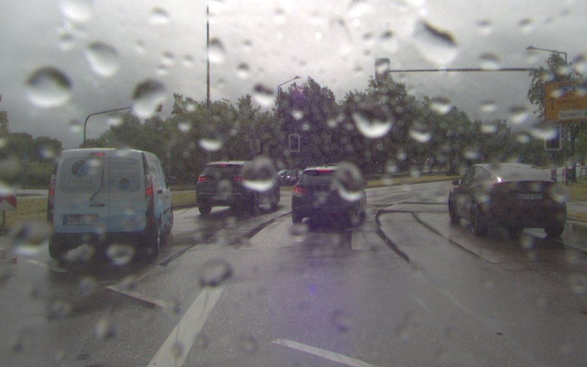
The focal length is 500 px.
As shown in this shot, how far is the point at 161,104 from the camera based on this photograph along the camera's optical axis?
106 feet

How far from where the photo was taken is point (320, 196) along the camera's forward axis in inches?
508

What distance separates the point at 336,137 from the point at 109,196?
54213mm

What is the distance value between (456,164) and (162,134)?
31.8 m

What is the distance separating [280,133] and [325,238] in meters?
38.7

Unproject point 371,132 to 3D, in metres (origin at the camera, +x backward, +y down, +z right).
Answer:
(-63.73, -6.20, 9.91)

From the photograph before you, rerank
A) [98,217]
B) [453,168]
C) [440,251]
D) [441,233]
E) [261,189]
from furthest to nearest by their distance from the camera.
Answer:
1. [453,168]
2. [261,189]
3. [441,233]
4. [440,251]
5. [98,217]

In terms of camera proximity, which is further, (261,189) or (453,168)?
(453,168)

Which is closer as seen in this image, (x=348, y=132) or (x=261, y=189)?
(x=261, y=189)

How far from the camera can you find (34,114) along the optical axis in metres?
12.1

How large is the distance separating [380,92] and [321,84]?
17.4 meters

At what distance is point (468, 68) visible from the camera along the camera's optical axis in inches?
812

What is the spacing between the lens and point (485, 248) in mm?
9755

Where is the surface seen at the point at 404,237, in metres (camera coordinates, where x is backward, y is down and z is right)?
(-11.22, 1.14, 2.47)

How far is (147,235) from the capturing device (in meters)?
8.25

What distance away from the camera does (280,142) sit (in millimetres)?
54532

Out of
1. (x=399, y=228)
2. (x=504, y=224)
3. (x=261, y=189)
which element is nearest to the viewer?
(x=504, y=224)

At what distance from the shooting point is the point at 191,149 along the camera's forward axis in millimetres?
48031

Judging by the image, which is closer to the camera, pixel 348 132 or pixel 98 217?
pixel 98 217

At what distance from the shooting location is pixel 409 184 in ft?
130

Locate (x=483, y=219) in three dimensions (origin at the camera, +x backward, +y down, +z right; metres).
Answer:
(-11.33, 0.76, 4.26)

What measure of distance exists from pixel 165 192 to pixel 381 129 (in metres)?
60.1

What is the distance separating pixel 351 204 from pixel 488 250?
406 centimetres
